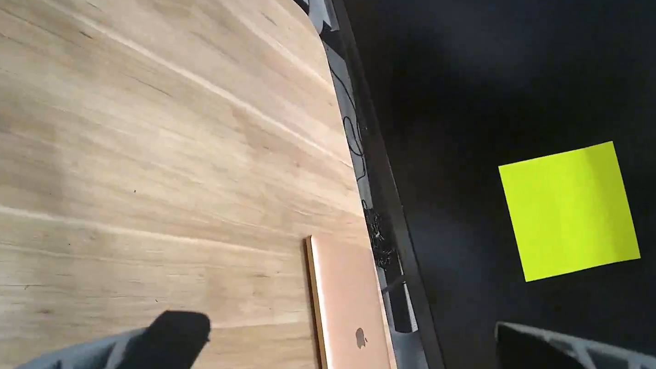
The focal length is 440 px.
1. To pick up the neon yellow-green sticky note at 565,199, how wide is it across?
7 centimetres
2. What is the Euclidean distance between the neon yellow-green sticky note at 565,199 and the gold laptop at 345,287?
44 centimetres
